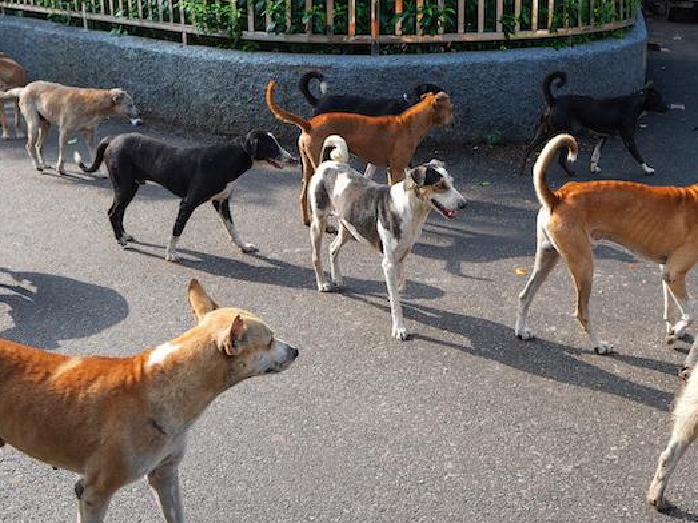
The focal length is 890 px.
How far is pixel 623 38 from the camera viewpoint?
39.2 ft

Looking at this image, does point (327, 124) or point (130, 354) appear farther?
point (327, 124)

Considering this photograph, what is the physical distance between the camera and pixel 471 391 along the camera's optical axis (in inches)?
206

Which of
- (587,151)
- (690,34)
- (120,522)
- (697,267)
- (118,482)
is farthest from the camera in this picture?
(690,34)

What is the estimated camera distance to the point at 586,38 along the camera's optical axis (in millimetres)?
11361

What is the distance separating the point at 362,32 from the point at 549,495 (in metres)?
7.45

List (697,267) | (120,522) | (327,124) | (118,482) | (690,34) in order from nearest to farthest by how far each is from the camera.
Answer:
(118,482) → (120,522) → (697,267) → (327,124) → (690,34)

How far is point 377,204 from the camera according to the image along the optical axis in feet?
20.4

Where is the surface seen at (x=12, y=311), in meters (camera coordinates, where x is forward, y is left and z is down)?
(6.49, 2.27, 0.33)

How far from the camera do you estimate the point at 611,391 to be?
516 cm

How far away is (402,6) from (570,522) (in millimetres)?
7605

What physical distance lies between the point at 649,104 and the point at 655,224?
4.49 meters

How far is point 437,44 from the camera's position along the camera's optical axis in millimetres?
10629

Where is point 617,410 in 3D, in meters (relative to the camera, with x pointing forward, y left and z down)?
(4.96, -1.54, 0.85)

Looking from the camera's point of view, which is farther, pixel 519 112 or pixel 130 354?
pixel 519 112

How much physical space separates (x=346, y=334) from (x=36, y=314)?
213 cm

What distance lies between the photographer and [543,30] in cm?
1073

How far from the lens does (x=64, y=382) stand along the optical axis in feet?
11.7

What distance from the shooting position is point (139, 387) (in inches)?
138

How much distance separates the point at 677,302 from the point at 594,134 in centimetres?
530

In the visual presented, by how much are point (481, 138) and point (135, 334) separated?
18.4 feet

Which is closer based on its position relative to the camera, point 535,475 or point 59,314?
point 535,475

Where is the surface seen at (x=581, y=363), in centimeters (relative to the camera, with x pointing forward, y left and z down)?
(551, -148, 65)
